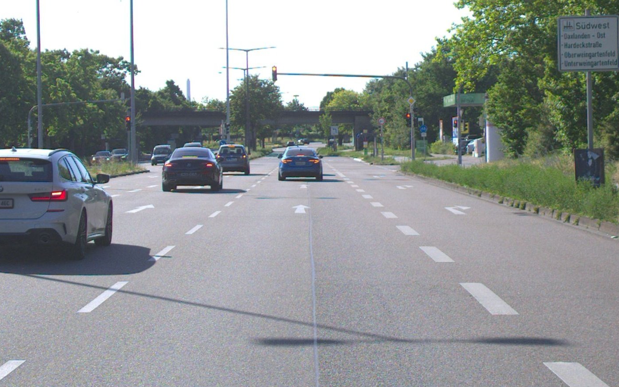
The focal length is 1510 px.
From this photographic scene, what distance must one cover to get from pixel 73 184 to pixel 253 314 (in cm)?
611

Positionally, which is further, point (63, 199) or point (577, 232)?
point (577, 232)

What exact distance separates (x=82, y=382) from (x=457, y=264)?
9926mm

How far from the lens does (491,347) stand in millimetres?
11380

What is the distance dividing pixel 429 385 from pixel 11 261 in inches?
410

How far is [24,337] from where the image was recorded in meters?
11.7

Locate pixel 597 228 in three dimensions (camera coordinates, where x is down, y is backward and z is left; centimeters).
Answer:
(63, -2727, -520)

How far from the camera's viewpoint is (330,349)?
11.3 metres

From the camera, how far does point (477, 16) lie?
7601 centimetres

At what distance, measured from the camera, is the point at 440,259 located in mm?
19808

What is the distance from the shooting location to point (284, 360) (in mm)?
10668

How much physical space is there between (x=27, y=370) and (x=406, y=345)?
2.99m

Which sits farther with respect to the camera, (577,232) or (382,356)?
(577,232)

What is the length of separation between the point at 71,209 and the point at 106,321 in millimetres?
5611

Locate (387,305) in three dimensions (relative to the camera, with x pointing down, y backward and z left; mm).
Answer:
(1044, -14277, -735)

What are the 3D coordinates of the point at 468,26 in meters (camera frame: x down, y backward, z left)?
(-8.27, -75.13, -7.90)

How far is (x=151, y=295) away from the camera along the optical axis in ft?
49.0

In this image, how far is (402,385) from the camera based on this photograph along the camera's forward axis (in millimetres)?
9555

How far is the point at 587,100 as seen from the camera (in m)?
55.9

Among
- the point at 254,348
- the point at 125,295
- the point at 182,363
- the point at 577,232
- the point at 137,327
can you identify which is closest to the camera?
the point at 182,363

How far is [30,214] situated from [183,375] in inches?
358

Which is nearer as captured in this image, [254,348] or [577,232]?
[254,348]

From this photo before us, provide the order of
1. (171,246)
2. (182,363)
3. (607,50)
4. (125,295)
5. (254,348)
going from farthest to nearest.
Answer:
(607,50) > (171,246) > (125,295) > (254,348) > (182,363)
